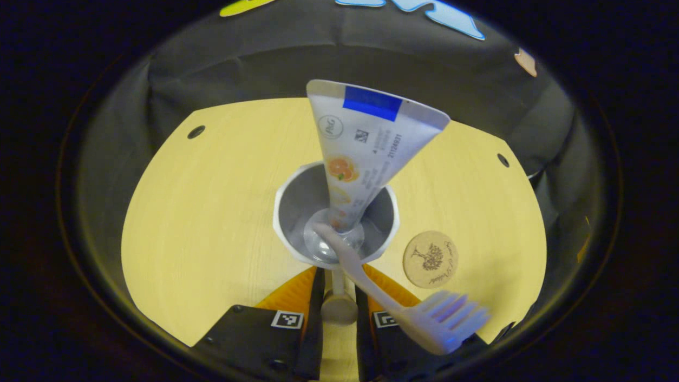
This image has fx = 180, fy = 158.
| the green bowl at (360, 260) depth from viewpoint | Not in the image. |
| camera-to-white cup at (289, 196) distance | 0.12 m. |
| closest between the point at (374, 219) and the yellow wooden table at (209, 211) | The point at (374, 219). |
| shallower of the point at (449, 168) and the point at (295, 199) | The point at (295, 199). |
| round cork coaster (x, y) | (430, 258) |
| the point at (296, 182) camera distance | 0.12 m. |
